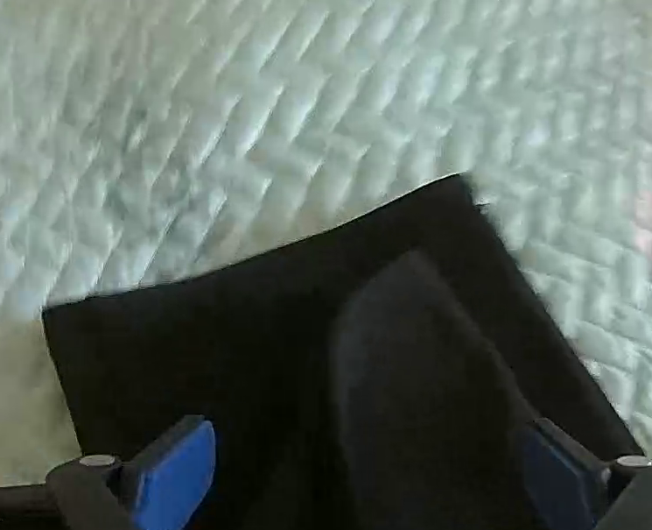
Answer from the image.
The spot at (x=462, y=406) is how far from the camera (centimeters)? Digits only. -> 18.0
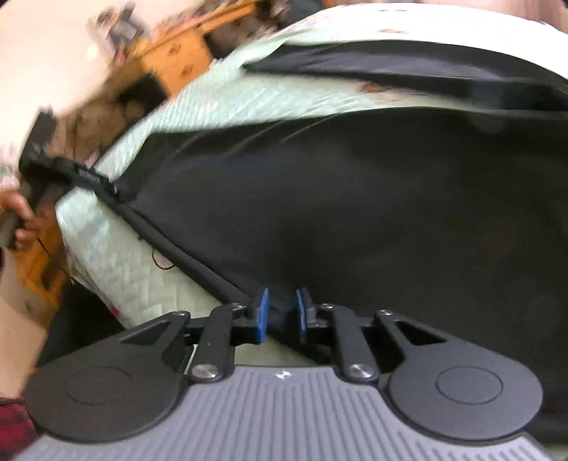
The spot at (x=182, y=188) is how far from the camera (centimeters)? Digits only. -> 31.3
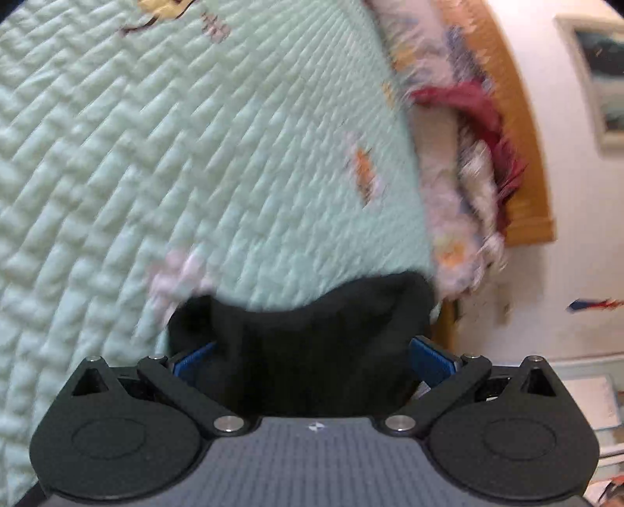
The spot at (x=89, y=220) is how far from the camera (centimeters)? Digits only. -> 11.1
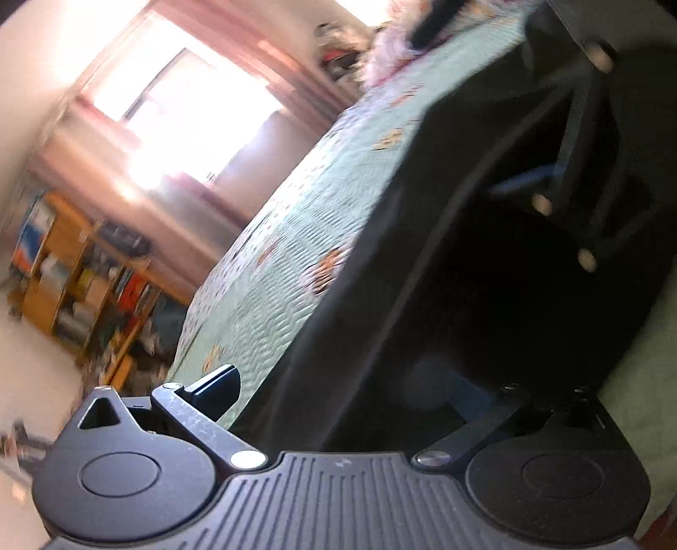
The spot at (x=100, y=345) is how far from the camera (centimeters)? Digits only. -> 189.6
